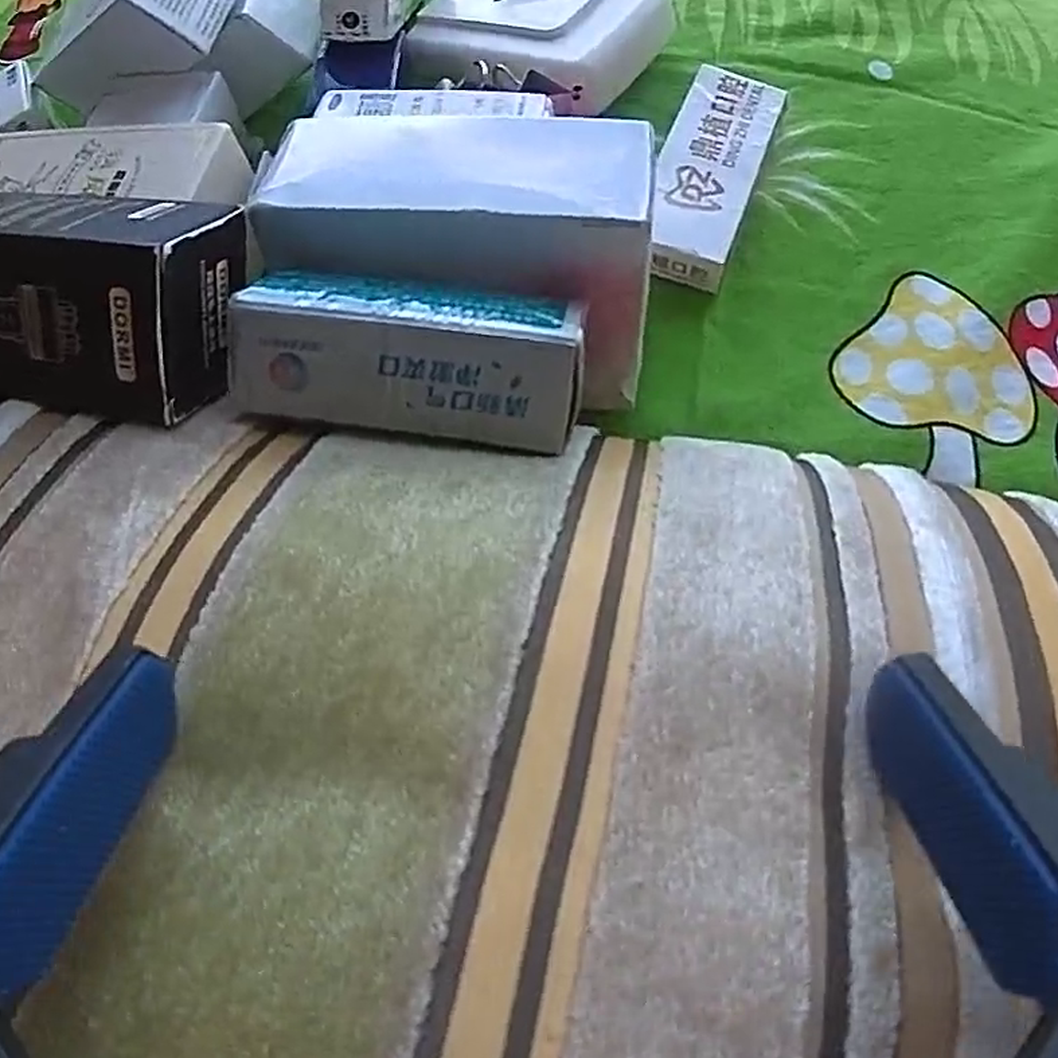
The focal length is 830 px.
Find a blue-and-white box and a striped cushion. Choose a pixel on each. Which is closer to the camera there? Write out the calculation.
Blue-and-white box: pixel (362, 354), depth ≈ 15.6 cm
Striped cushion: pixel (511, 960), depth ≈ 8.3 cm
Depths: 8.3 < 15.6
Closer: striped cushion
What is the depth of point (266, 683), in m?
0.11
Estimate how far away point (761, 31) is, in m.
0.28
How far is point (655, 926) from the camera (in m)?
0.09
